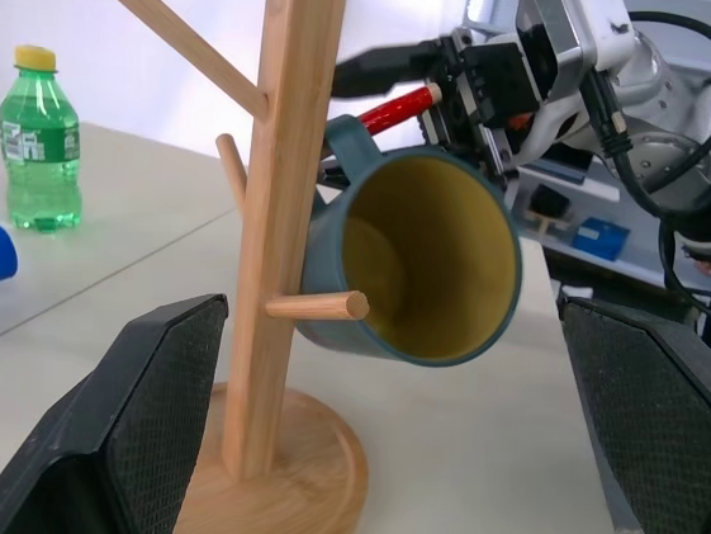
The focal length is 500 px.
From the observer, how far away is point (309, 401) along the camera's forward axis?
31.6cm

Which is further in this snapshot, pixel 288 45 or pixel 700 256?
pixel 700 256

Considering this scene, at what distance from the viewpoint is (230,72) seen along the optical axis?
17.5cm

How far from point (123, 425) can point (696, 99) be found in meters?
0.37

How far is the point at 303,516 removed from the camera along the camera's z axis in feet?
0.79

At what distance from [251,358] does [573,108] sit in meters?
0.21

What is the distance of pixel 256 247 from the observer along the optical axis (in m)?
0.20

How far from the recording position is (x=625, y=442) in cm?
8.0

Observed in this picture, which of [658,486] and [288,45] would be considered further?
[288,45]

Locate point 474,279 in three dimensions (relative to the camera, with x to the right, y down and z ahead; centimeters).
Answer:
(5.4, 0.6, 22.5)

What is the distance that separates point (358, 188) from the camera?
0.20 meters

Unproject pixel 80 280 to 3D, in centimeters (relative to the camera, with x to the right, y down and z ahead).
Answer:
(-23.1, 1.2, 41.8)

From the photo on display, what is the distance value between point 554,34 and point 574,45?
1.1cm

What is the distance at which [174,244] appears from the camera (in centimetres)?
51.2

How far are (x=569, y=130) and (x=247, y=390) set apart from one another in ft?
0.75

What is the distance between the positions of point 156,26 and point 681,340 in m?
0.17

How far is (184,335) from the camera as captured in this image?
0.08m

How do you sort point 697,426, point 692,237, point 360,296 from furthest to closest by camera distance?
1. point 692,237
2. point 360,296
3. point 697,426

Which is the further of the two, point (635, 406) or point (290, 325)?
point (290, 325)

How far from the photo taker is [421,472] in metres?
0.29

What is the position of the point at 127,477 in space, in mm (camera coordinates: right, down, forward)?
(-28, 26, 62)

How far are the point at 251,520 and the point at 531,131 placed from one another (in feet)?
0.81

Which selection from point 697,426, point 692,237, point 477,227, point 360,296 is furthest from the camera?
point 692,237
